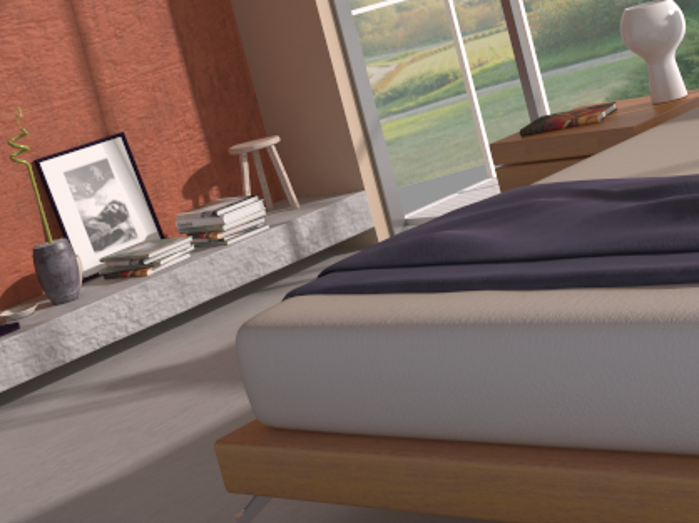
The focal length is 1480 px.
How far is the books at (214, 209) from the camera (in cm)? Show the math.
Opposite edges: (176, 218), (261, 199)
True size ~ 38.2 cm
Size in the image = sqrt((261 - 176)**2 + (218 - 199)**2) = 87 px
Depth = focal length * true size / size in the image = 1480 * 38.2 / 87 = 649.8 cm
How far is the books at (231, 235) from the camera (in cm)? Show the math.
Opposite edges: (193, 244), (268, 225)
True size ~ 33.9 cm
Size in the image = sqrt((268 - 193)**2 + (244 - 225)**2) = 77 px
Depth = focal length * true size / size in the image = 1480 * 33.9 / 77 = 651.6 cm
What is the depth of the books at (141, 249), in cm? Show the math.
Opposite edges: (109, 266), (186, 237)
True size ~ 34.5 cm
Size in the image = sqrt((186 - 109)**2 + (266 - 237)**2) = 82 px
Depth = focal length * true size / size in the image = 1480 * 34.5 / 82 = 622.7 cm
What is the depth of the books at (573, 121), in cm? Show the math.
Opposite edges: (522, 128), (615, 109)
True size ~ 33.3 cm
Size in the image = sqrt((615 - 522)**2 + (128 - 109)**2) = 95 px
Depth = focal length * true size / size in the image = 1480 * 33.3 / 95 = 518.8 cm
